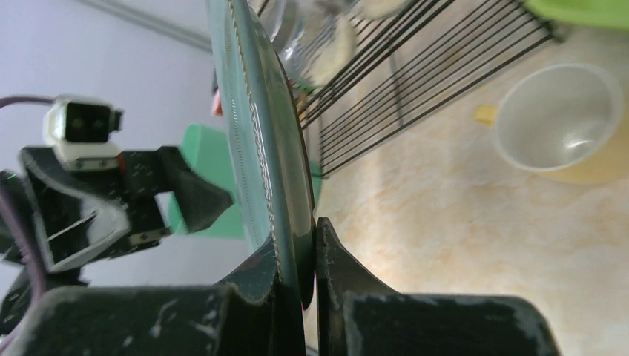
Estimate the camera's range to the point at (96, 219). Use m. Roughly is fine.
0.24
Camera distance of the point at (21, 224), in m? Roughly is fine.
0.28
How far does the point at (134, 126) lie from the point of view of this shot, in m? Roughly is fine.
0.78
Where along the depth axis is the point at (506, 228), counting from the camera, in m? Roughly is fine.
0.34
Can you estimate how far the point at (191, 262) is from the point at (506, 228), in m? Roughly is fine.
0.70
